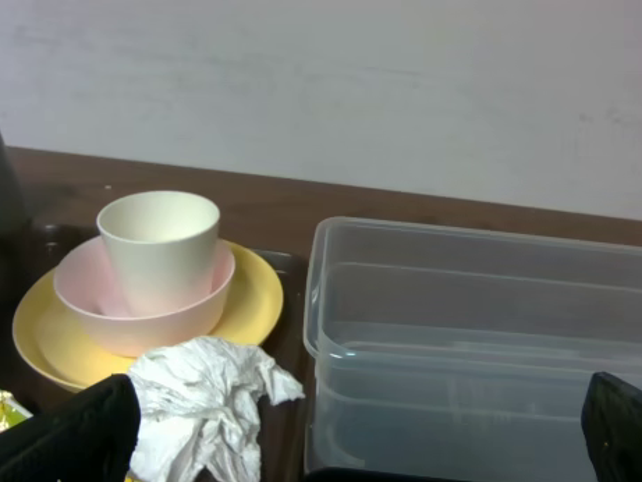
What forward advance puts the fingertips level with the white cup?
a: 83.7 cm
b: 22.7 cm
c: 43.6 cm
b: 22.7 cm

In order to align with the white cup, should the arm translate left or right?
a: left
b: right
a: left

